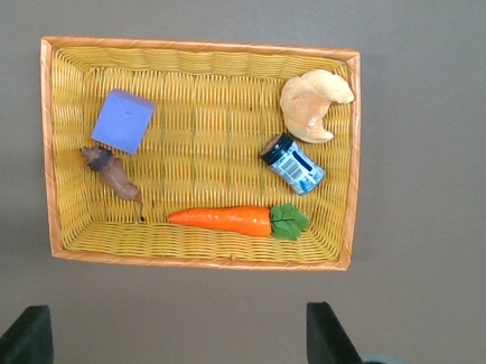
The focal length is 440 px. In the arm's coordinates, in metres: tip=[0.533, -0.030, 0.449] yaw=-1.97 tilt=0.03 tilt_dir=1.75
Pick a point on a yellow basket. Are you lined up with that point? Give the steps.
Yellow basket: pixel (213, 91)
Going straight down, the gripper lands at: (207, 152)
Error right in the picture ~ 0.009 m
Error up in the picture ~ 0.083 m
Picture right, in the arm's axes = (cos(yaw), sin(yaw)) = (cos(-1.97), sin(-1.97)) = (-0.389, -0.921)
Picture up, in the arm's axes = (-sin(yaw), cos(yaw)) = (0.921, -0.389)
Move = error right * picture right + error up * picture up = 0.009 * (-0.389, -0.921) + 0.083 * (0.921, -0.389) = (0.073, -0.041) m
Goal = tip + move = (0.533, -0.030) + (0.073, -0.041) = (0.606, -0.071) m
Distance to move = sqrt(0.073**2 + (-0.041)**2) = 0.084 m
Lined up (within 0.02 m)? 0.084 >= 0.02, so no
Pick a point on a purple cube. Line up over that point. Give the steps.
Purple cube: pixel (125, 113)
Going straight down, the gripper lands at: (207, 152)
Error right in the picture ~ -0.097 m
Error up in the picture ~ 0.058 m
Picture right, in the arm's axes = (cos(yaw), sin(yaw)) = (cos(-1.97), sin(-1.97)) = (-0.389, -0.921)
Picture up, in the arm's axes = (-sin(yaw), cos(yaw)) = (0.921, -0.389)
Move = error right * picture right + error up * picture up = -0.097 * (-0.389, -0.921) + 0.058 * (0.921, -0.389) = (0.091, 0.067) m
Goal = tip + move = (0.533, -0.030) + (0.091, 0.067) = (0.624, 0.037) m
Distance to move = sqrt(0.091**2 + 0.067**2) = 0.113 m
Lined up before the move (within 0.02 m)? 0.113 >= 0.02, so no
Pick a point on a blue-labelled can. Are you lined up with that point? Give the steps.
Blue-labelled can: pixel (282, 155)
Going straight down, the gripper lands at: (207, 152)
Error right in the picture ~ 0.098 m
Error up in the picture ~ 0.001 m
Picture right, in the arm's axes = (cos(yaw), sin(yaw)) = (cos(-1.97), sin(-1.97)) = (-0.389, -0.921)
Picture up, in the arm's axes = (-sin(yaw), cos(yaw)) = (0.921, -0.389)
Move = error right * picture right + error up * picture up = 0.098 * (-0.389, -0.921) + 0.001 * (0.921, -0.389) = (-0.037, -0.091) m
Goal = tip + move = (0.533, -0.030) + (-0.037, -0.091) = (0.496, -0.121) m
Distance to move = sqrt((-0.037)**2 + (-0.091)**2) = 0.098 m
Lined up (within 0.02 m)? 0.098 >= 0.02, so no
